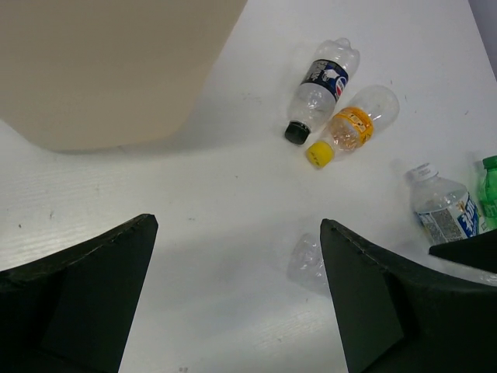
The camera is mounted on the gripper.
**Question:** To grab the bottle @ (335,64), do I steer left or right?
**Answer:** right

**Question:** Tell me how much farther the gripper must advance to line up with the bottle @ (335,64). (in centimeters)
**Answer:** ~29.8 centimetres

